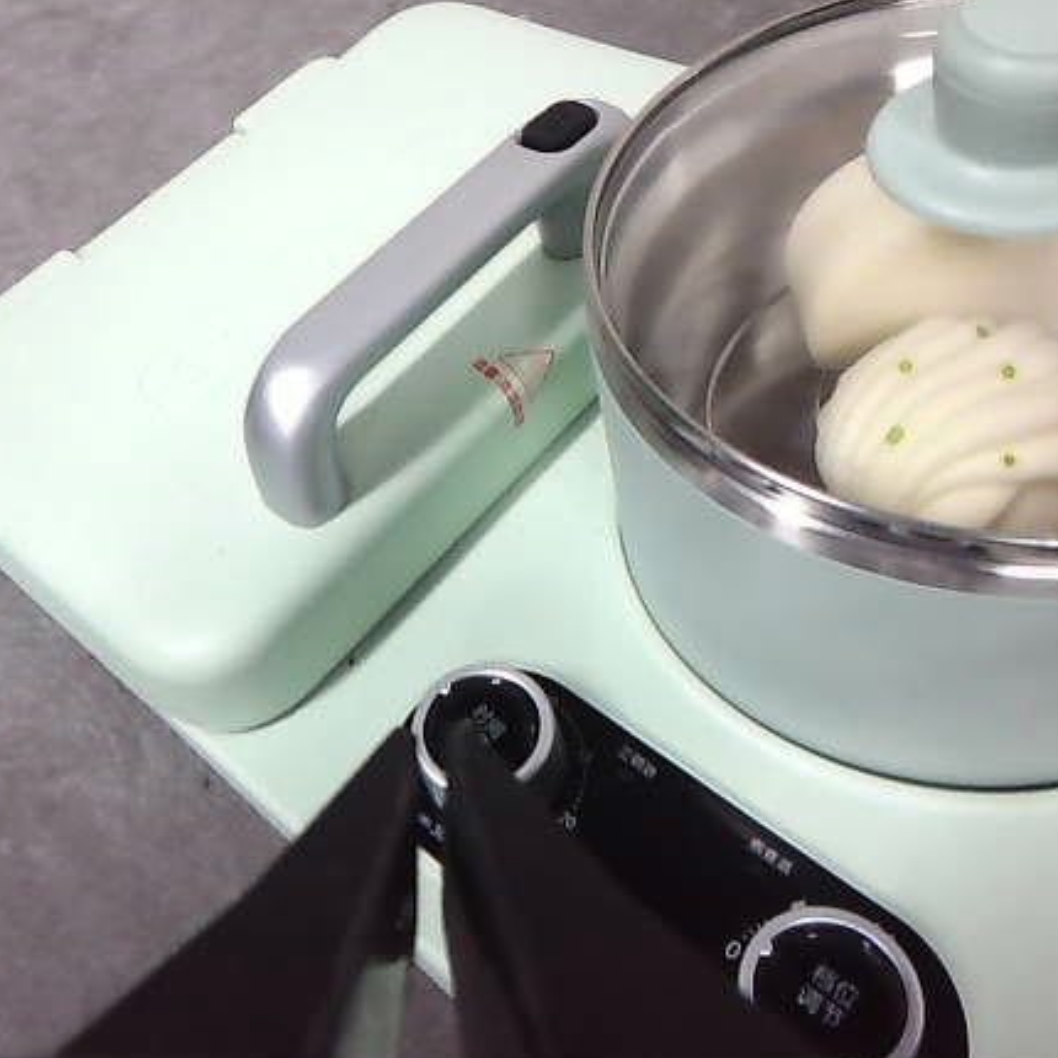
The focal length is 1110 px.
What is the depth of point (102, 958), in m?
0.311
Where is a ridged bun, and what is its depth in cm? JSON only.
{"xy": [968, 424], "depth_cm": 21.6}
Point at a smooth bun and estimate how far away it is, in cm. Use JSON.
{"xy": [850, 257], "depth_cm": 25.0}
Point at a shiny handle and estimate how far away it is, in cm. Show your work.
Location: (407, 318)
Edges: (257, 481), (607, 101)
Apparent size = √((607 - 257)² + (481 - 101)²) = 517 px
Real size ≈ 13.4 cm
Distance from the camera = focal length × real size / apparent size = 1110 × 13.4 / 517 = 28.8 cm
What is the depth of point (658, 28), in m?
0.525
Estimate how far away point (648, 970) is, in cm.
7.5
